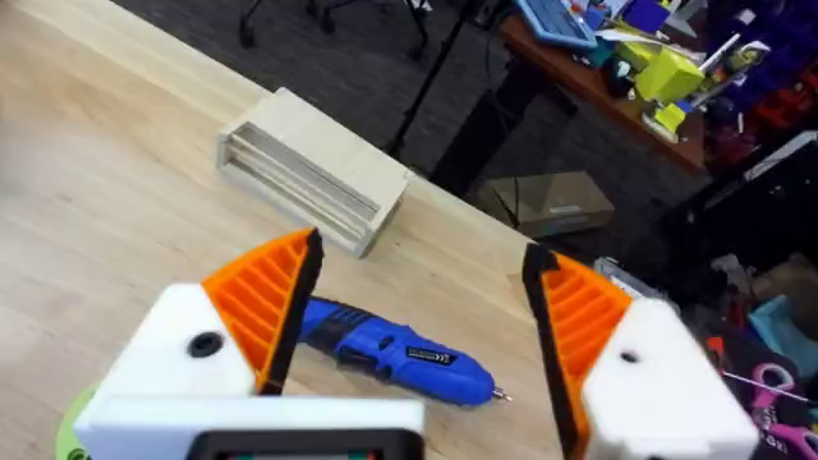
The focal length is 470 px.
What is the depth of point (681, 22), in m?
1.91
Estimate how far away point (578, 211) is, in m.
2.06
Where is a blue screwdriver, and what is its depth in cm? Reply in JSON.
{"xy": [398, 352], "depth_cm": 41.3}
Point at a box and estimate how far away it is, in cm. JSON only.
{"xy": [313, 185], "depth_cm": 49.5}
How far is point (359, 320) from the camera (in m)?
0.42
